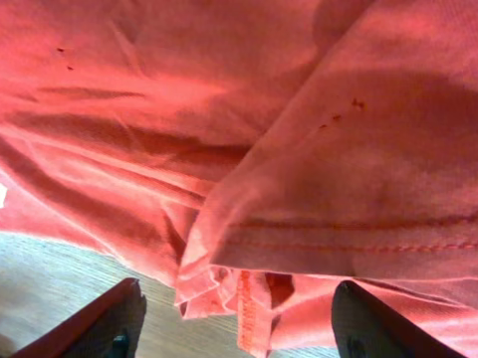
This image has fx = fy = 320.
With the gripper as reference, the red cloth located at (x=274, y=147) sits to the right.
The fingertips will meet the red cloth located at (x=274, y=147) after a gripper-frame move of 1.3 cm to the right, 3.4 cm up and 3.4 cm forward.
